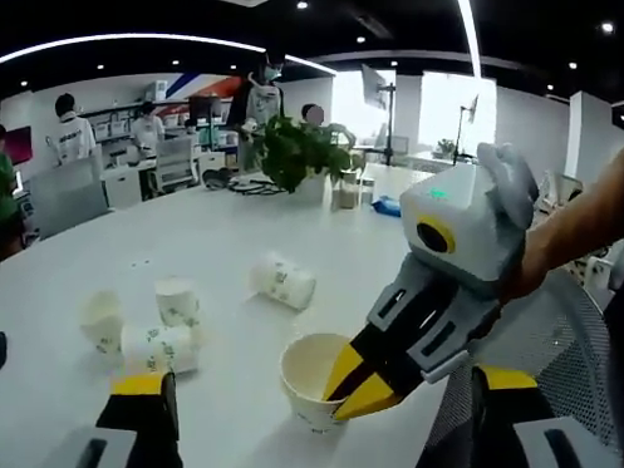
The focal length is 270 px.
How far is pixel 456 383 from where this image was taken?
259 millimetres

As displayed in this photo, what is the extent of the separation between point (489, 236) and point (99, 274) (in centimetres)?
66.9

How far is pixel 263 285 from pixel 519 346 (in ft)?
1.217

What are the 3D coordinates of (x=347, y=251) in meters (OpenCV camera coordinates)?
(0.078, 0.039, 0.587)

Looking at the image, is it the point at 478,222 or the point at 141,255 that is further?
the point at 141,255

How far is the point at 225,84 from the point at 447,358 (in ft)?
22.955

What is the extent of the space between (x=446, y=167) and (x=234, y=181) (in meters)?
2.827

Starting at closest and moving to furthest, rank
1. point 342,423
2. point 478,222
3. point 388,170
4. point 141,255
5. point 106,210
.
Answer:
point 478,222 < point 342,423 < point 141,255 < point 106,210 < point 388,170

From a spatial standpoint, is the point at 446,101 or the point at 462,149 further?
the point at 446,101

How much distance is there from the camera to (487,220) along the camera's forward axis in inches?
4.51

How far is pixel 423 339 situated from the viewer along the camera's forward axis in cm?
14.7

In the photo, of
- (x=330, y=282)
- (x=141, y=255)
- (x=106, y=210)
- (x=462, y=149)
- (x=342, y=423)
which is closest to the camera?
(x=342, y=423)

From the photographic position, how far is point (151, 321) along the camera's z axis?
0.342 meters

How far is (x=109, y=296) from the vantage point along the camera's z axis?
10.29 inches

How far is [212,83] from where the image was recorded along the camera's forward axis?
17.502 feet

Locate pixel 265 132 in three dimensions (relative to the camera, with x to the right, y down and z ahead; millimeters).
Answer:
(-155, -337, 825)

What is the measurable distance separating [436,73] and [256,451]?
6.268 meters

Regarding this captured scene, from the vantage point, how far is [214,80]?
5.337 meters

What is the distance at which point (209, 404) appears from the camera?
228mm

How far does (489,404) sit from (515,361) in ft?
0.839

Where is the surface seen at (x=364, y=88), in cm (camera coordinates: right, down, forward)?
(41.5, -119.3, 189.9)

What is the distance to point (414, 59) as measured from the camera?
14.853 ft

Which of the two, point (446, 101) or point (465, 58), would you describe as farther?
point (446, 101)
